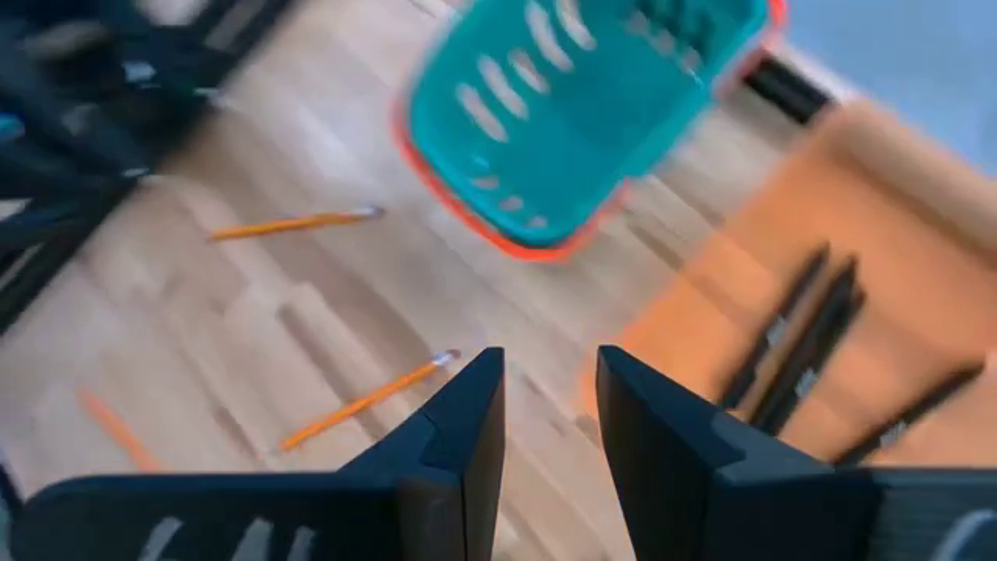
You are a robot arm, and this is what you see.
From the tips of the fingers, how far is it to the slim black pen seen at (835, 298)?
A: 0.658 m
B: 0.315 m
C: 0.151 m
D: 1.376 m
B
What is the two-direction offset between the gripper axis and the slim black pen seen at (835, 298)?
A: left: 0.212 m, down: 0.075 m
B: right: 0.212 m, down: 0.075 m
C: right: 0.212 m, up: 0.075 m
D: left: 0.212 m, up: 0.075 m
B
